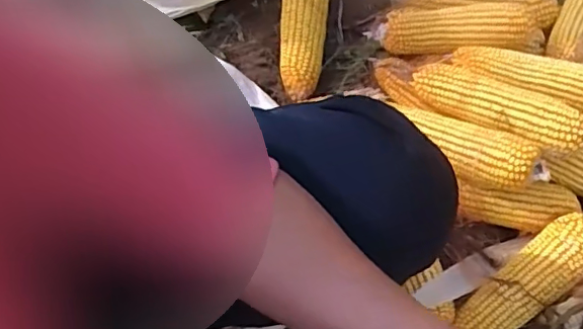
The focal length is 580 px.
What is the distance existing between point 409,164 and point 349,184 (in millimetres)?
43

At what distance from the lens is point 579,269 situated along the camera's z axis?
0.64 meters

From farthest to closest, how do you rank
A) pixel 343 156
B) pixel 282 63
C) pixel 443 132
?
pixel 282 63, pixel 443 132, pixel 343 156

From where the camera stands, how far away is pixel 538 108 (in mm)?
653

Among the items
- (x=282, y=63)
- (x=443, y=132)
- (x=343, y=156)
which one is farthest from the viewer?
(x=282, y=63)

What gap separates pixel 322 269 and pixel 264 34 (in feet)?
1.79

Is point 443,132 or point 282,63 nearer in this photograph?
point 443,132

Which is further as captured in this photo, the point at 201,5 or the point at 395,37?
the point at 201,5

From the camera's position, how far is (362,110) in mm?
406

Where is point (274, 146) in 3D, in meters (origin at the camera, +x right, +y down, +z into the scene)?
(-0.011, -0.012, 0.393)

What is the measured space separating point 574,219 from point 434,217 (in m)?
0.34

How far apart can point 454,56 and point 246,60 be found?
28.7 cm

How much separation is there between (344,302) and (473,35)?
1.697 feet

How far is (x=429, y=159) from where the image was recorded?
1.265 feet

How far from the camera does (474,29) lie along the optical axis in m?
0.73

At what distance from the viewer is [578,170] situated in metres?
0.71

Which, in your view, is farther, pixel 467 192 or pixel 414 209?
pixel 467 192

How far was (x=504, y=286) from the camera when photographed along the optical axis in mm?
658

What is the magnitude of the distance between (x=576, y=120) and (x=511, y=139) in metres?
0.08

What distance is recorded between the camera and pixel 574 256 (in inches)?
25.09

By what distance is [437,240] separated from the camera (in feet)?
1.36

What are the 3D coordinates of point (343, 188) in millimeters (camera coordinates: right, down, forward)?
(36, 17, 395)

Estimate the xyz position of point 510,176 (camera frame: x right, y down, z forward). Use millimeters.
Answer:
(244, 14, 636)
